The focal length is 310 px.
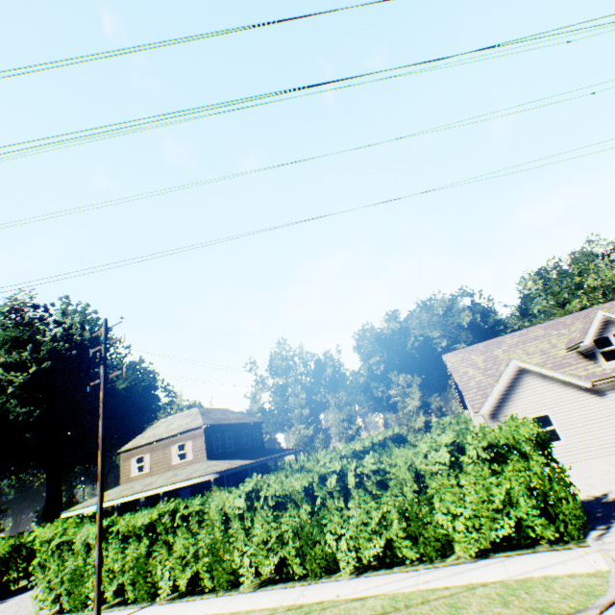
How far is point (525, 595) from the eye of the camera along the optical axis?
6.49 m

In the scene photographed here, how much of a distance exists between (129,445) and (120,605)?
20.6m

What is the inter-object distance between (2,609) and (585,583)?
27384 millimetres

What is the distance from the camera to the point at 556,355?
62.5 ft

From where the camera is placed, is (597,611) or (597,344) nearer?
(597,611)

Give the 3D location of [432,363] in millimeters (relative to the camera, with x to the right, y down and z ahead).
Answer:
(25769, 11551, 63188)

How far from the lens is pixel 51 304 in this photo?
49.2m

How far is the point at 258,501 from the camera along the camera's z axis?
11.5m

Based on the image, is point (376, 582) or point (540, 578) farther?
point (376, 582)

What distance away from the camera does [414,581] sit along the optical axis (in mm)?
8219

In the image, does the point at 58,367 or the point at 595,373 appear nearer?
the point at 595,373

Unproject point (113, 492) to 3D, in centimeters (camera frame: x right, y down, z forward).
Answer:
(-1728, 1651, 2744)

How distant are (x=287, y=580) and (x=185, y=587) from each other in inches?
189

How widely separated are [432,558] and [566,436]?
40.7 feet

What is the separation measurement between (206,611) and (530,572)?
374 inches

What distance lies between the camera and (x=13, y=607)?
16797 millimetres

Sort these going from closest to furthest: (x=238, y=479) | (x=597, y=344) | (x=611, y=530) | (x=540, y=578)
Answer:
(x=540, y=578) → (x=611, y=530) → (x=597, y=344) → (x=238, y=479)

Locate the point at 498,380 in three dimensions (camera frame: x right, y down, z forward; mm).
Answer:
(10933, 4158, 17625)

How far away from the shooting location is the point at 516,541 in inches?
360

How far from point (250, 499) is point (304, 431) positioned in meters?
63.5

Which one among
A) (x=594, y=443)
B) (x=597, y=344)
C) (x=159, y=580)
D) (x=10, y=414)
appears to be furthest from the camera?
(x=10, y=414)

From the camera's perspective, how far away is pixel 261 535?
1081 cm

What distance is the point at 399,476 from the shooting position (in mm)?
9984
